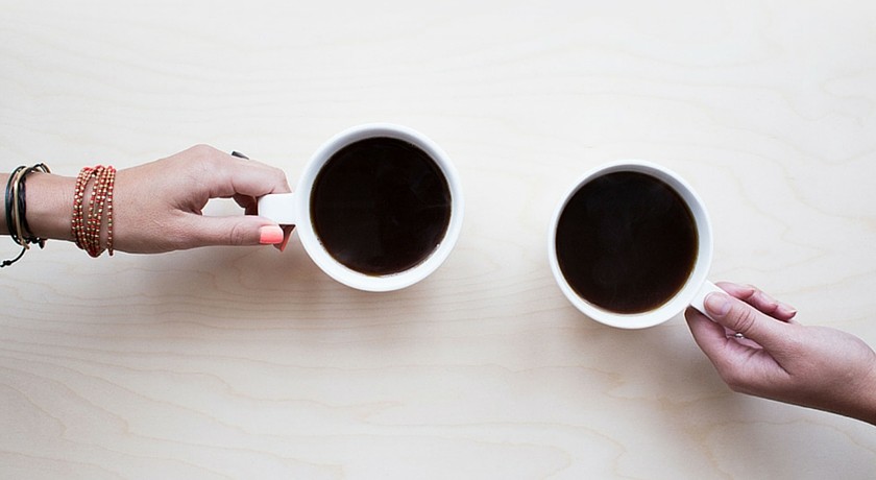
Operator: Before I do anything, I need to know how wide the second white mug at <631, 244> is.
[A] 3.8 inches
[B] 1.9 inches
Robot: [A]
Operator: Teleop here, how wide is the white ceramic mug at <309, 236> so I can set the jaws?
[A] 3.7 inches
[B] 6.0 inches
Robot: [A]
